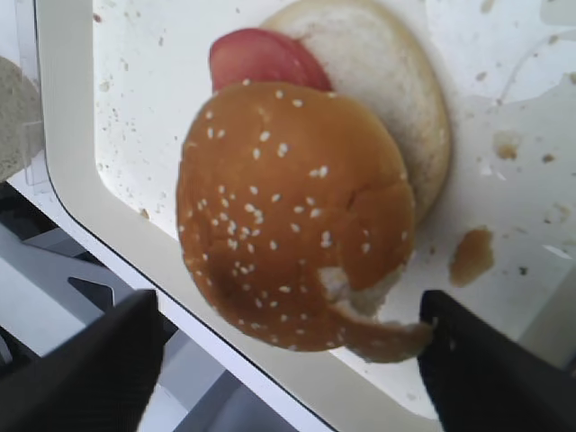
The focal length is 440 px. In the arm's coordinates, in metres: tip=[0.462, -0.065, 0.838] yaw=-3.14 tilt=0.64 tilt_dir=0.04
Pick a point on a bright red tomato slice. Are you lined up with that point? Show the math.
Bright red tomato slice: pixel (257, 58)
Where the gripper would land if it went straight down: (298, 316)
Error right in the image ~ -0.040 m
Error up in the image ~ 0.064 m
Image right, in the arm's axes = (cos(yaw), sin(yaw)) = (cos(-3.14), sin(-3.14)) = (-1.000, -0.002)
Image up, in the arm's axes = (-sin(yaw), cos(yaw)) = (0.002, -1.000)
Move = error right * image right + error up * image up = -0.040 * (-1.000, -0.002) + 0.064 * (0.002, -1.000) = (0.040, -0.064) m
New position = tip + move = (0.462, -0.065) + (0.040, -0.064) = (0.502, -0.129) m
Length of the move = sqrt(0.040**2 + (-0.064)**2) = 0.075 m
Lined up (within 0.02 m)? 0.075 >= 0.02, so no
